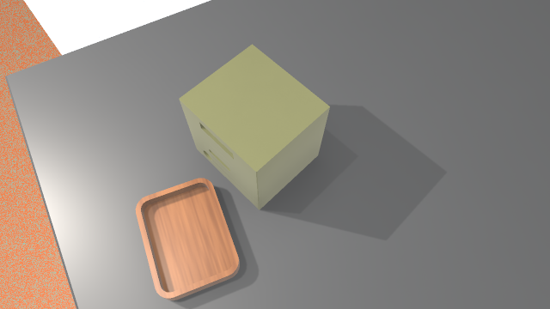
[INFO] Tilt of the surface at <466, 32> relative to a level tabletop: 0 deg
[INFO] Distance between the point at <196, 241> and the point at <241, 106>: 96 millimeters
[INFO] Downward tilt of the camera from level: 64 deg
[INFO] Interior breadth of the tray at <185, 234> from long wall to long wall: 47 millimeters
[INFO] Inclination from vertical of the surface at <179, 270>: 90 deg
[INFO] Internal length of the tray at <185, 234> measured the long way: 64 millimeters
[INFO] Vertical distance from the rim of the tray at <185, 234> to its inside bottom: 8 millimeters
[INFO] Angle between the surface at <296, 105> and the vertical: 90 deg
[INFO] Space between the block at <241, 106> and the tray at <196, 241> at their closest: 12 millimeters
